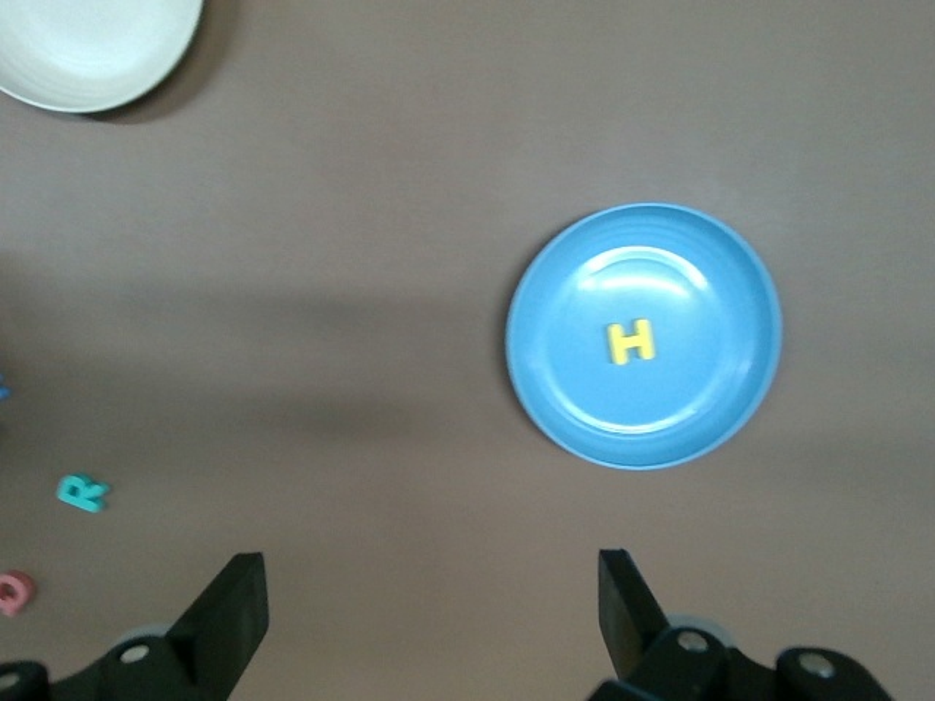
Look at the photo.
Which direction, left or right, would you tug the cream plate seen at column 73, row 54 to get it nearer the middle of the image? Right.
If someone looks at this photo as it is, which side, right or left, should they search for the cream plate seen at column 73, row 54? Left.
